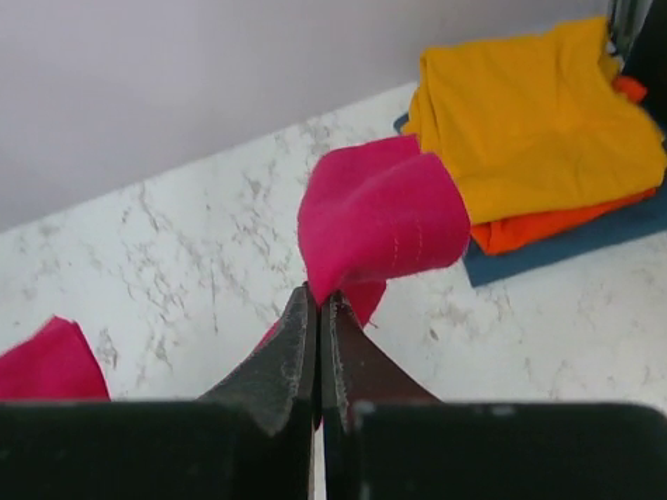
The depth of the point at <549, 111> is 0.55 m.
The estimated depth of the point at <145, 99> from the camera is 0.67 m.
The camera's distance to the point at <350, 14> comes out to 0.62 m.
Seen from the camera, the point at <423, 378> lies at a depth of 0.54 m.
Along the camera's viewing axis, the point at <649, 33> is 0.54 m out.
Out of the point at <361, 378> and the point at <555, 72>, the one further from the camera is the point at <555, 72>.
